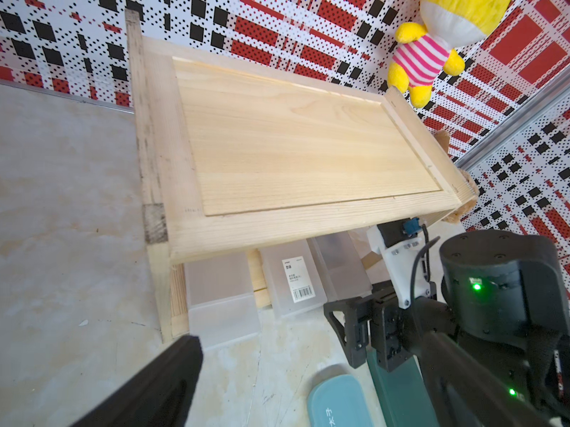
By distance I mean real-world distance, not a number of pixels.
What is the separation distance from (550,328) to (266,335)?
0.925 ft

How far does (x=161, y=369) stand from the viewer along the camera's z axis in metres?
0.081

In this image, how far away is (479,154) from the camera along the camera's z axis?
667mm

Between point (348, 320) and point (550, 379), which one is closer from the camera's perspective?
point (550, 379)

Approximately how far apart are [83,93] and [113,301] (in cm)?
35.7

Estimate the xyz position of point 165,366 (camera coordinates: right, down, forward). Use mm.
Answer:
(-38, 46, 82)

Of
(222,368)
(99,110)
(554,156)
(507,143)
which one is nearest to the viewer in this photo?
(222,368)

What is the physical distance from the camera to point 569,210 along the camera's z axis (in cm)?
49.3

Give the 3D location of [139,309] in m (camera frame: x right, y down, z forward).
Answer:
(-0.164, 0.103, 0.296)

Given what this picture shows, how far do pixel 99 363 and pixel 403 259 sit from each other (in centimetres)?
32.4

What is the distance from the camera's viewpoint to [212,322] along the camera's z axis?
0.875 feet

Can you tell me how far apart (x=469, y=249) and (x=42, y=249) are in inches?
16.77

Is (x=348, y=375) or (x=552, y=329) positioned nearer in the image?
(x=552, y=329)

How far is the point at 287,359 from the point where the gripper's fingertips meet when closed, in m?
0.259

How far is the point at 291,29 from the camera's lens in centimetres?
39.7

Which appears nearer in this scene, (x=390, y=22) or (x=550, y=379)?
(x=550, y=379)

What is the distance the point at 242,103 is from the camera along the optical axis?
0.698 feet

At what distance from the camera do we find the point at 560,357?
5.31 inches

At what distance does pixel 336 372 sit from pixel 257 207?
0.287 meters

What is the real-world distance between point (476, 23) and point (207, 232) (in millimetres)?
433

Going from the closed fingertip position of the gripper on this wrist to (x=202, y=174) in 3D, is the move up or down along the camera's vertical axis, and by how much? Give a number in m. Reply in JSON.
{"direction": "up", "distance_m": 0.072}

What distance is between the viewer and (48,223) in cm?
31.2

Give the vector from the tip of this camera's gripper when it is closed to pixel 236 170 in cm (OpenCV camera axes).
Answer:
(-4.3, -7.8, 7.6)

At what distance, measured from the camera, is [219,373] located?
0.288 meters

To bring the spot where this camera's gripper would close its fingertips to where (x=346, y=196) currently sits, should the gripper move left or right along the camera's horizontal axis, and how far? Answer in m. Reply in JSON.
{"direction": "right", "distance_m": 0.043}

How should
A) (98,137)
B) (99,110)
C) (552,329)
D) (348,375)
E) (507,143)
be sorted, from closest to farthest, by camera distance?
(552,329)
(348,375)
(98,137)
(99,110)
(507,143)

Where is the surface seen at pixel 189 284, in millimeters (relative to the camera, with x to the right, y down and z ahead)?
(-103, 73, 278)
